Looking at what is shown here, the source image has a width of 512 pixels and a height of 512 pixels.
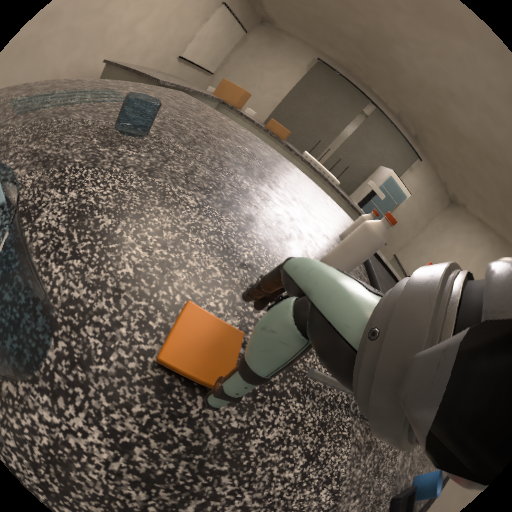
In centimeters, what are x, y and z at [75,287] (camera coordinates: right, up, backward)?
(-17.5, -3.0, -13.2)

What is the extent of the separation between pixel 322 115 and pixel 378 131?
1.28 metres

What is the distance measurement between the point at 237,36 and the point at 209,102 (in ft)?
8.84

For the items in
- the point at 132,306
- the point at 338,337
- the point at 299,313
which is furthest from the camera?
the point at 132,306

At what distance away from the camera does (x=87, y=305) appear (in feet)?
0.44

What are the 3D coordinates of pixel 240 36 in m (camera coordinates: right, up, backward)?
(-0.344, 4.874, -2.386)

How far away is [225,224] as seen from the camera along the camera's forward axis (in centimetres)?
34.7

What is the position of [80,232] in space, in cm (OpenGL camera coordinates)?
(-20.4, 2.7, -16.3)

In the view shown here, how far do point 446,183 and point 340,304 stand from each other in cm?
595.2

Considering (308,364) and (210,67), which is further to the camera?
(210,67)

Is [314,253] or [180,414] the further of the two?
[314,253]

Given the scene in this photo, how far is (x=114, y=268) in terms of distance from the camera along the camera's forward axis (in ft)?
0.57

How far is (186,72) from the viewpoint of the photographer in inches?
100.26

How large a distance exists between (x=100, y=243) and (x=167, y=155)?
0.30m

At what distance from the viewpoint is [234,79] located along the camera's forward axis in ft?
10.85

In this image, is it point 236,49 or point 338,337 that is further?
point 236,49

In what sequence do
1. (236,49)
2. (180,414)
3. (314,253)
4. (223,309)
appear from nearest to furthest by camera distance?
1. (180,414)
2. (223,309)
3. (314,253)
4. (236,49)

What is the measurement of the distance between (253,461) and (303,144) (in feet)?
14.99

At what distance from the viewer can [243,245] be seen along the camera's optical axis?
0.34 meters

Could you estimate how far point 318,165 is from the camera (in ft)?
8.61

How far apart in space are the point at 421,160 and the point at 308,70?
10.693ft

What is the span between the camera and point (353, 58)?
203.4 cm

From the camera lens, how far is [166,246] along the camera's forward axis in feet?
0.78
